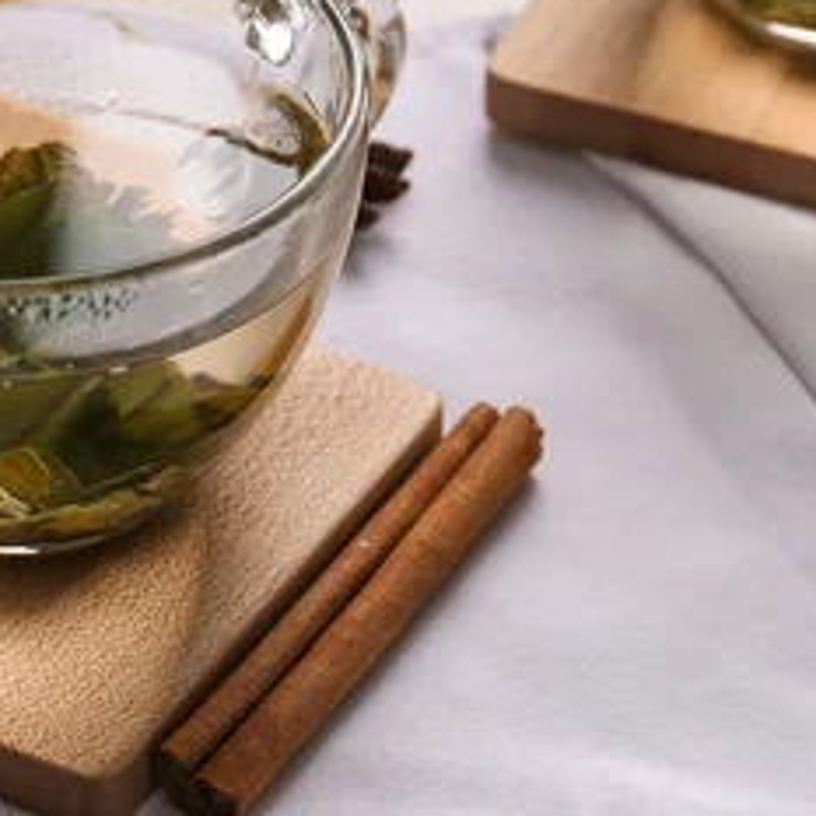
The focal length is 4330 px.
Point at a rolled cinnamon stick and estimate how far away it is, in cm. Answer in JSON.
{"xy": [316, 604], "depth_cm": 59.6}
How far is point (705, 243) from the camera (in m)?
0.672
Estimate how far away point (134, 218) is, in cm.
60.1
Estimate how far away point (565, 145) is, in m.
0.696
